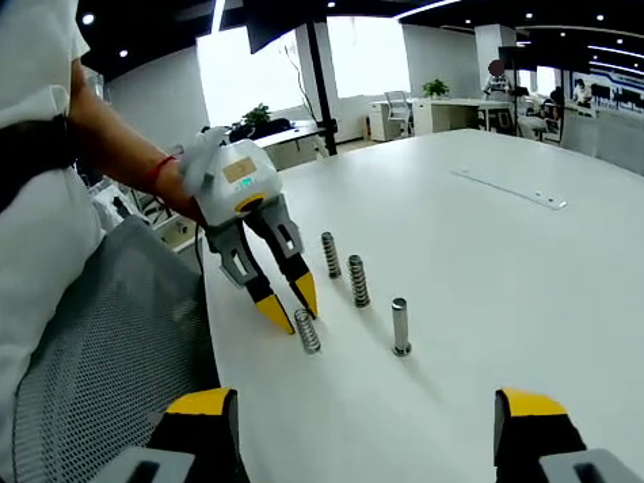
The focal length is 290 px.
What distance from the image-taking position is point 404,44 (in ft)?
15.086

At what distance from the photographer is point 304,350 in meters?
0.263

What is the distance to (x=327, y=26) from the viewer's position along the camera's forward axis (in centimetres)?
410.9

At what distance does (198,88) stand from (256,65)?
3.275 feet

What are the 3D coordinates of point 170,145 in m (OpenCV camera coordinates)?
(-2.508, -1.556, 4.019)

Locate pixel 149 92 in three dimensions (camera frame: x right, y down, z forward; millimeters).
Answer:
(-2878, -2399, 3574)

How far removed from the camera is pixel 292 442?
17.9 cm

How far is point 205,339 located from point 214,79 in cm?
474.9

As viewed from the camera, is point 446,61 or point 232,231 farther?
point 446,61

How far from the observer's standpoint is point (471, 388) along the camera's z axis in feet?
0.597

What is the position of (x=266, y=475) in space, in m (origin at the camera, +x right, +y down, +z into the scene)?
(-0.049, 0.168, 0.156)

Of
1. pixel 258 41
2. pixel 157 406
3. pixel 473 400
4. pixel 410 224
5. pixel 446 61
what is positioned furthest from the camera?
pixel 446 61

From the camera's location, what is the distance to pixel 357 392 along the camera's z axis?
0.209m

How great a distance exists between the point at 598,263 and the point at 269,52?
5.014m

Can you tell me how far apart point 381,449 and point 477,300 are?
0.602ft

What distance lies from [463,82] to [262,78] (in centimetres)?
439.1

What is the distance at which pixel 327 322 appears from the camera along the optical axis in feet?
0.953

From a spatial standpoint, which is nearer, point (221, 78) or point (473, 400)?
point (473, 400)

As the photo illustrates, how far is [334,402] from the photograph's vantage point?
0.206 m

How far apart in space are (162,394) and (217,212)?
176 millimetres

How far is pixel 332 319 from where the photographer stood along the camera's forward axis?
0.292 m

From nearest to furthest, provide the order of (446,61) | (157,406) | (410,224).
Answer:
1. (157,406)
2. (410,224)
3. (446,61)

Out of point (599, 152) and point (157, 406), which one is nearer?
point (157, 406)
